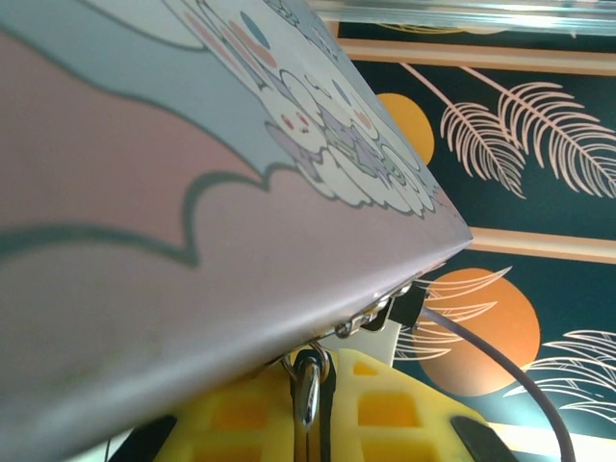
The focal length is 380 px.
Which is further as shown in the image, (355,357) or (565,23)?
(565,23)

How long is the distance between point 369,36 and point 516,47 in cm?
28.0

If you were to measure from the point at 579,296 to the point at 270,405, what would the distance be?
78.9 cm

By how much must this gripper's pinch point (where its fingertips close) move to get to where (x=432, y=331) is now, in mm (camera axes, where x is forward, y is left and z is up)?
(603, -231, -147)

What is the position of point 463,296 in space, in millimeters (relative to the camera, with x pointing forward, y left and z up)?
(697, -289, -117)

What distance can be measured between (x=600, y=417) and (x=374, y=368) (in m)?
0.82

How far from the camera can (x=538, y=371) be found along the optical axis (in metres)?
0.68

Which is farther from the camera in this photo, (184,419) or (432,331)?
(432,331)

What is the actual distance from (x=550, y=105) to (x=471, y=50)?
0.18m

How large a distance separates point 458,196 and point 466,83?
0.22 m

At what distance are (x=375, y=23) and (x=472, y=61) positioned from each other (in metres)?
0.20

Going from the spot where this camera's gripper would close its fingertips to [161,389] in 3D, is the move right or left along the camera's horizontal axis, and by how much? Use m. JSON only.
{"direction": "left", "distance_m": 0.016}

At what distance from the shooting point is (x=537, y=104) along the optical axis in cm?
70.7

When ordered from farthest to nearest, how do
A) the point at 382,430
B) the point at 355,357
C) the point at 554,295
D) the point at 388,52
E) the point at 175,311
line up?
the point at 388,52, the point at 554,295, the point at 355,357, the point at 382,430, the point at 175,311

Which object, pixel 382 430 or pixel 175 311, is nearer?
pixel 175 311

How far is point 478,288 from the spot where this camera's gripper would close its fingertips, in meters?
0.68

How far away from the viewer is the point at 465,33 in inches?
28.63

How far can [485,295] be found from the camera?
693mm

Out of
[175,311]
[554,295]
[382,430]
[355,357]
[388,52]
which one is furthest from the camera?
[388,52]

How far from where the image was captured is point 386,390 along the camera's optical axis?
0.07 meters

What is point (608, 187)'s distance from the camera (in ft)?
2.25

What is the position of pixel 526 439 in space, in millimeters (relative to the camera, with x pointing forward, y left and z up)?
(673, -395, -368)

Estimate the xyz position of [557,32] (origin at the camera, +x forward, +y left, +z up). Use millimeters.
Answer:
(710, -474, 379)

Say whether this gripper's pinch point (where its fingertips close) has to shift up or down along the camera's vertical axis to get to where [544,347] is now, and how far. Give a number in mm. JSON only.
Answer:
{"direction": "down", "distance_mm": 172}

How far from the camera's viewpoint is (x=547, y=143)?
701 mm

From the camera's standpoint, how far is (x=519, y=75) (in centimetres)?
71.3

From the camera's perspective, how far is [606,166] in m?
0.69
